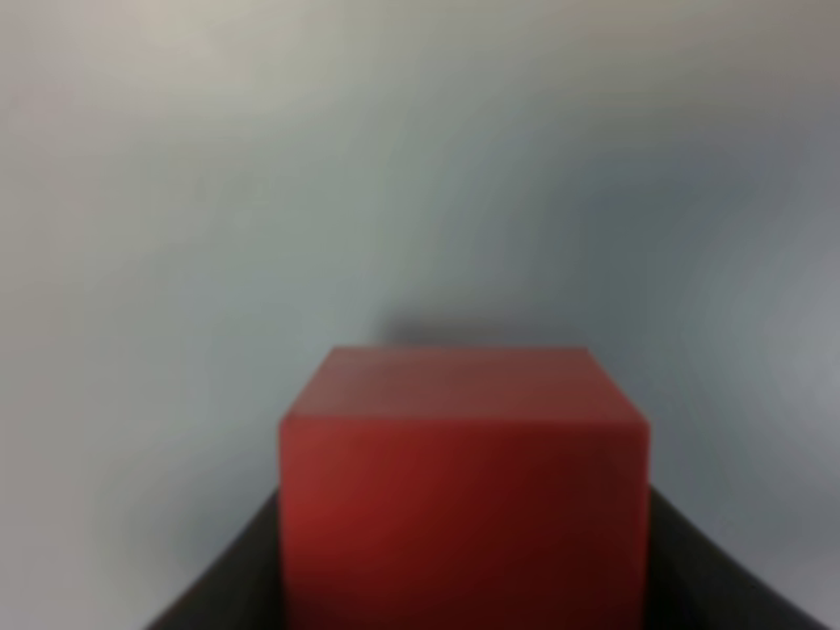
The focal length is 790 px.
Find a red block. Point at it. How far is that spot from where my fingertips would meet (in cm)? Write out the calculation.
Where the fingertips would meet: pixel (448, 522), depth ≈ 12.0 cm
Red block: pixel (465, 486), depth ≈ 9.4 cm
Ahead = object depth - fingertip depth = 9.4 - 12.0 = -2.6 cm
Right of the fingertips ≈ 0.1 cm
Down from the fingertips ≈ -1.1 cm
Total distance = √(ahead² + right² + down²) = √((-2.6)² + 0.1² + (-1.1)²) = 2.8 cm
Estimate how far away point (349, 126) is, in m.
0.143
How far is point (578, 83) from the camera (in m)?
0.144
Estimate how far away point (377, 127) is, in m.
0.143
